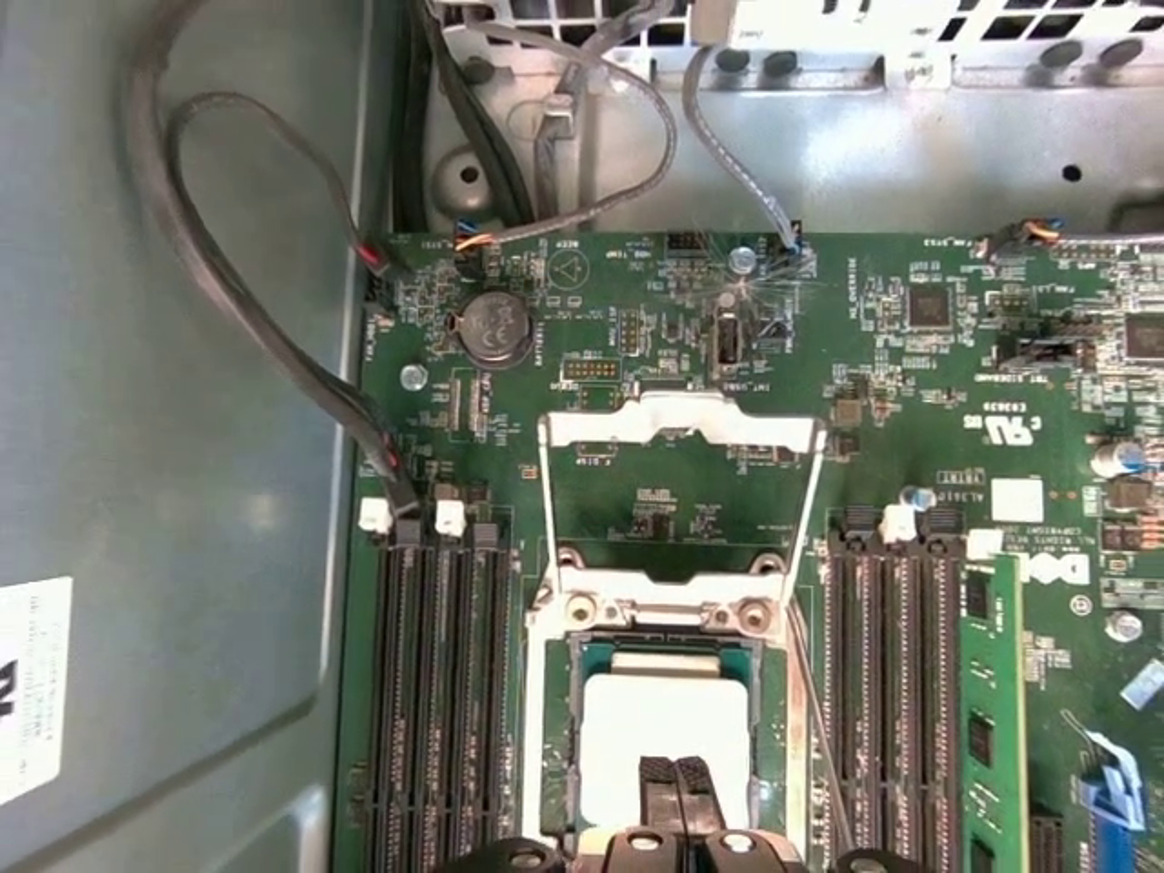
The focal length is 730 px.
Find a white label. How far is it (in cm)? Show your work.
Position in the image: (31, 688)
Edges: (36, 582), (36, 788)
Size in pixels = 788 - 582 = 206 px
Physical size: about 3.0 cm
Depth = focal length * physical size / size in pixels = 730 * 3.0 / 206 = 10.6 cm
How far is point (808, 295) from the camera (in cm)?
20.5
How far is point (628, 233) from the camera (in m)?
0.212
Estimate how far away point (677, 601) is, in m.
0.191
